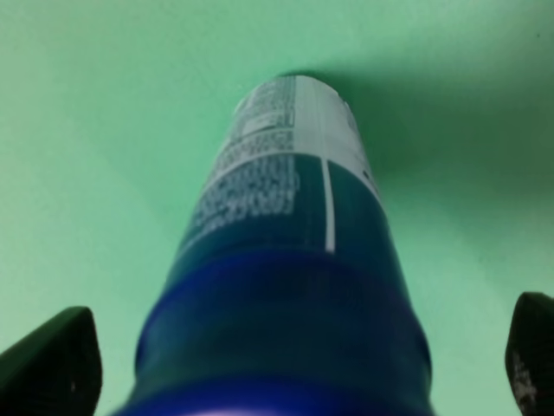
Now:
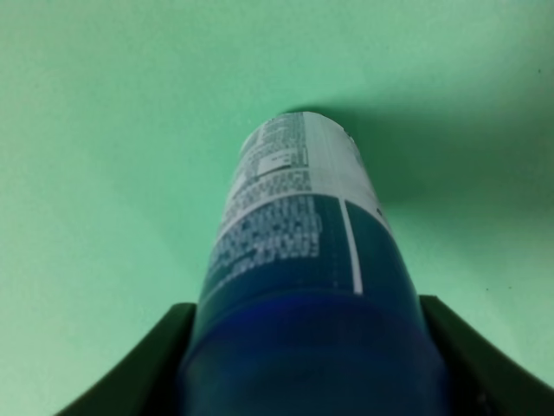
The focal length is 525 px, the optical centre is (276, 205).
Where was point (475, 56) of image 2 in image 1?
[473, 19]
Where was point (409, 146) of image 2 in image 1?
[405, 113]
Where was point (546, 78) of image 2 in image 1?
[545, 42]
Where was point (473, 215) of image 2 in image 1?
[469, 184]
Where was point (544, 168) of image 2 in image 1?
[542, 136]
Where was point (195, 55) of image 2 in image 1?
[184, 16]
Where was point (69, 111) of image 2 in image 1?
[54, 75]
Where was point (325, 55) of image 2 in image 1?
[320, 16]
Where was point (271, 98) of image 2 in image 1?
[263, 62]
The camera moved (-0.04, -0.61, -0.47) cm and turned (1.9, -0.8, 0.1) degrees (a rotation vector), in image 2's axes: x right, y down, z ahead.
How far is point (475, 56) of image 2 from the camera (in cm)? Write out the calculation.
Match in image 1: (473, 19)
Lens distortion: small
Corrected for the turn = (473, 19) rotated by (-1.9, 0.8, -0.1) degrees = (479, 37)
Parallax in y = 37 - 56 = -19 px
Pixels from centre = 37 - 205 = -168 px
Depth = (focal length * move down - pixels from centre * move ahead) / parallax = (525 * (-0.61) - (-168) * (-0.47)) / (-19) = (-320.25 - 78.96) / (-19) = -399.21 / (-19) = 21.0 cm
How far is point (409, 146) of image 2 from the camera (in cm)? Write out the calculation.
Match in image 1: (405, 113)
Lens distortion: small
Corrected for the turn = (405, 113) rotated by (-1.9, 0.8, -0.1) degrees = (412, 130)
Parallax in y = 130 - 146 = -16 px
Pixels from centre = 130 - 205 = -75 px
Depth = (focal length * move down - pixels from centre * move ahead) / parallax = (525 * (-0.61) - (-75) * (-0.47)) / (-16) = (-320.25 - 35.25) / (-16) = -355.5 / (-16) = 22.2 cm
